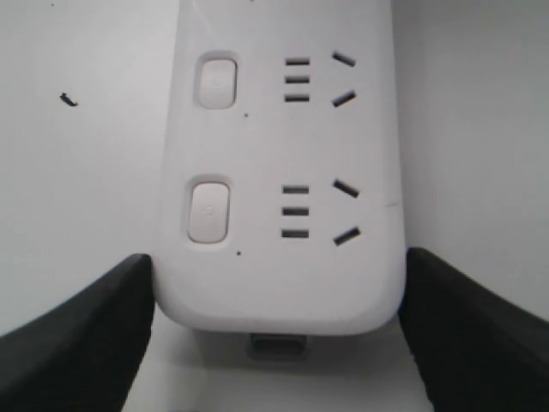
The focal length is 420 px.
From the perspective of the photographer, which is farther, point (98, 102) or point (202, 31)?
point (98, 102)

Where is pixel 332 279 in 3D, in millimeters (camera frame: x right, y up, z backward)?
(15, -24, -109)

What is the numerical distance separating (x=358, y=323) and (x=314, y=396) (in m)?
0.041

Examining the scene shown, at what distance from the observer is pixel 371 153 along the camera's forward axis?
0.118 meters

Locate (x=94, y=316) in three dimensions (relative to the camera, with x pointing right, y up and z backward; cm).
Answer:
(-3.4, -2.5, -8.2)

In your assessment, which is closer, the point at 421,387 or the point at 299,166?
the point at 421,387

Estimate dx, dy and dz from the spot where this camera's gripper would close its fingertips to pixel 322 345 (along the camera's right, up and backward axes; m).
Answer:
(0.014, -0.019, -0.016)

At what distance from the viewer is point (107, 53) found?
17.0cm

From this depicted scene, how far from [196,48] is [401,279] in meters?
0.091

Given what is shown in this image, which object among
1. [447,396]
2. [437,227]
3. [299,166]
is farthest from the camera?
[437,227]

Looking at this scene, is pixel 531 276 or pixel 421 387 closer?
pixel 421 387

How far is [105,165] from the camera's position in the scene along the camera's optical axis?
0.515 feet

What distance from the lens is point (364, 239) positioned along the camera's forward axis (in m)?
0.110

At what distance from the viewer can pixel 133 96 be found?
164mm

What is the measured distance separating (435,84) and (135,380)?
0.137 m

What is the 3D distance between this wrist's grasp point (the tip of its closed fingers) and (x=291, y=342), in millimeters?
19

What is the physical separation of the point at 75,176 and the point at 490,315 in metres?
0.140

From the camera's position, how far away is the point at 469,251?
0.462ft

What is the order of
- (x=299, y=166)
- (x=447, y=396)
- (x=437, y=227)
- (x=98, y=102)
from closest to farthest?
(x=447, y=396), (x=299, y=166), (x=437, y=227), (x=98, y=102)

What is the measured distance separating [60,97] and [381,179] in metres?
0.127

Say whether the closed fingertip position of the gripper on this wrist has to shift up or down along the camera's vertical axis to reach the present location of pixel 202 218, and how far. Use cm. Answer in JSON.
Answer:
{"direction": "up", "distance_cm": 2.3}

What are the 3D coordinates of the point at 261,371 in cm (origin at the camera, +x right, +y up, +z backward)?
(-0.4, -5.9, -13.5)

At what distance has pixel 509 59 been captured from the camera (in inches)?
6.23

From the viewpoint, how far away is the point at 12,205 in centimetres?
15.5

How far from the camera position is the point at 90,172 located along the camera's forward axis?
15.7 centimetres

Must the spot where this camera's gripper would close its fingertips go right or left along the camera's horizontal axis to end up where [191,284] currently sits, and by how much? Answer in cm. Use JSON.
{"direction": "left", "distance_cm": 2.3}

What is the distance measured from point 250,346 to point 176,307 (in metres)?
0.035
